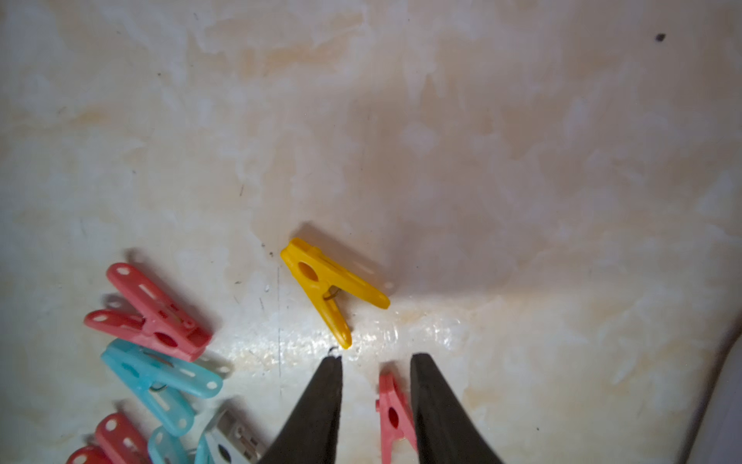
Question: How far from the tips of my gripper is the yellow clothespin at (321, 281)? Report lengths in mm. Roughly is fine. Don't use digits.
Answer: Forty-nine millimetres

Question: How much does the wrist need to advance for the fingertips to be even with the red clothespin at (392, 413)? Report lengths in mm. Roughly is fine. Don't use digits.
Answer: Twenty millimetres

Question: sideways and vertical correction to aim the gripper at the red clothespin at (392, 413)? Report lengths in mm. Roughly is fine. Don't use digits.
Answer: Six millimetres to the right and fifty-two millimetres down

